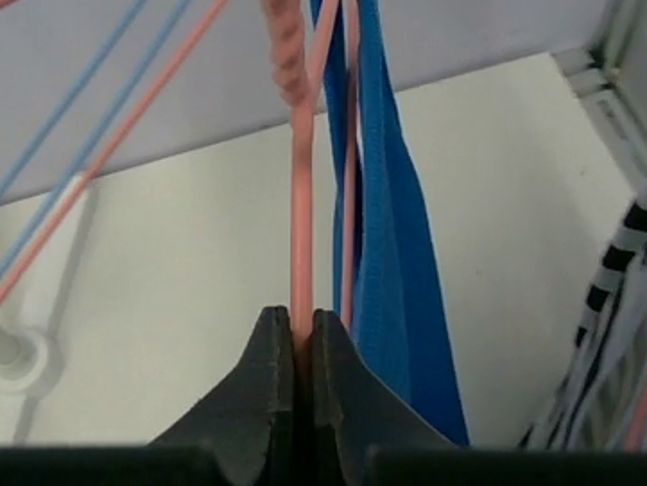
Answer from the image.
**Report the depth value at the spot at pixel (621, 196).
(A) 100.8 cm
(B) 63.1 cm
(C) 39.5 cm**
B

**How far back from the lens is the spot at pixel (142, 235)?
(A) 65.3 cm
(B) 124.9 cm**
A

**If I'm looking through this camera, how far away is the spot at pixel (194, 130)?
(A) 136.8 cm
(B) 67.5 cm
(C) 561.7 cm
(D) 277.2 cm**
B

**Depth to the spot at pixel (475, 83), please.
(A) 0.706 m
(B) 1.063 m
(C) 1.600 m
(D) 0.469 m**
A

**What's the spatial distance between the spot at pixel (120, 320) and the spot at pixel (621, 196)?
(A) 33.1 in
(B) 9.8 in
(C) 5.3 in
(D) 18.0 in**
D

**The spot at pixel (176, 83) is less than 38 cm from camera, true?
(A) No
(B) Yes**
A

